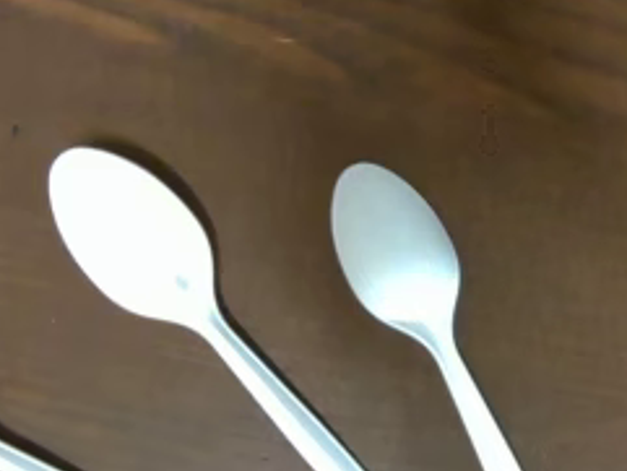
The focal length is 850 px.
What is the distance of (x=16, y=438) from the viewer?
0.949 feet

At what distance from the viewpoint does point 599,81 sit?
300 mm

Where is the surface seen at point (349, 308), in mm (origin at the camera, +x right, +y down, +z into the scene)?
(13, 25, 290)

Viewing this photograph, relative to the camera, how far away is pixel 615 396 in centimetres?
27.8

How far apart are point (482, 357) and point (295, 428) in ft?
0.221

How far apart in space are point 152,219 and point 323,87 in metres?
0.074

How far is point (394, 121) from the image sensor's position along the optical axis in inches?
11.89

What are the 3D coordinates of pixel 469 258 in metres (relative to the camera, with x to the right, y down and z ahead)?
(0.055, 0.008, 0.291)

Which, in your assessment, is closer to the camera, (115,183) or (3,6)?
(115,183)

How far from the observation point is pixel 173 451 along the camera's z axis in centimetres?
28.5

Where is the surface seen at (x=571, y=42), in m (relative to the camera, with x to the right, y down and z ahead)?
(0.094, -0.070, 0.304)

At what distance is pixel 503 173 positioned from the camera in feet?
0.970

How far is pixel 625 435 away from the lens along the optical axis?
27.5 cm

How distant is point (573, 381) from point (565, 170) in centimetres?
7.5

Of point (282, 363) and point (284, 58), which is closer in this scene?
point (282, 363)

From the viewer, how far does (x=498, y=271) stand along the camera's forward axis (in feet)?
0.948

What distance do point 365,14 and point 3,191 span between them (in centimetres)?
13.6

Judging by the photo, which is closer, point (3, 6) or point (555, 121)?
point (555, 121)

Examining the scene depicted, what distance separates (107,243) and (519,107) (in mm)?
147

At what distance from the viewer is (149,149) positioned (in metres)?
0.306

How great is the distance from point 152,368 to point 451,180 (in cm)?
11.9
